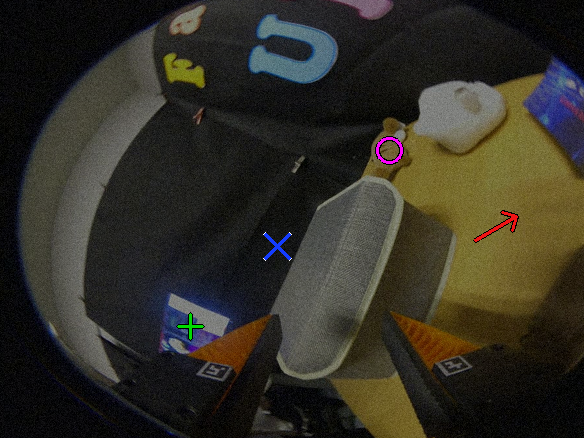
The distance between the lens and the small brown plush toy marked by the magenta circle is 48.7 centimeters.
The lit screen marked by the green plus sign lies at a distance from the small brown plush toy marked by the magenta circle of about 131.8 centimeters.
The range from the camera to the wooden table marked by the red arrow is 15.0 centimeters.
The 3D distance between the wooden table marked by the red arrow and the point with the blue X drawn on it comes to 101.5 centimeters.
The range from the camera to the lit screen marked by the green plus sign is 96.8 centimeters.
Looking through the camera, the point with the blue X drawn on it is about 109.1 centimeters away.
